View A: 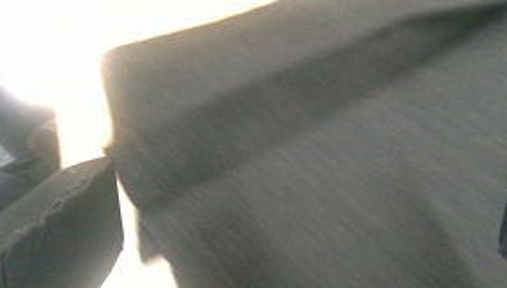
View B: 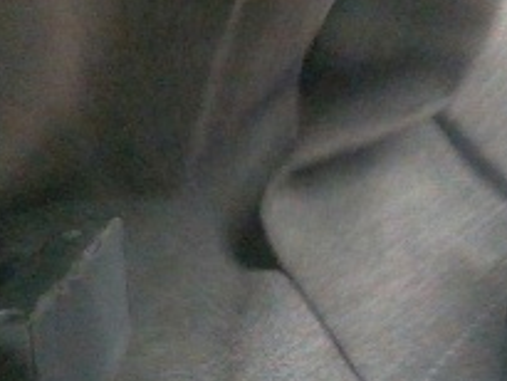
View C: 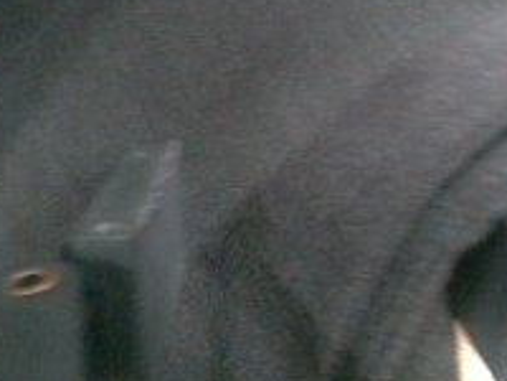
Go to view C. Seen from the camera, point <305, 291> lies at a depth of 92mm.
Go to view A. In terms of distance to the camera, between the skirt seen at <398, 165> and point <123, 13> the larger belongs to point <123, 13>.
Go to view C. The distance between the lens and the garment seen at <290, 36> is 128mm.
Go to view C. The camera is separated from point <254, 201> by 109mm.
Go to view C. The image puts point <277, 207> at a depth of 104mm.
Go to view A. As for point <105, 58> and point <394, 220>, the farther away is point <105, 58>.
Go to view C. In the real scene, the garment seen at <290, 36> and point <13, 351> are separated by 92mm, point to point.
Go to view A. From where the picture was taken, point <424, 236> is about 127mm away.
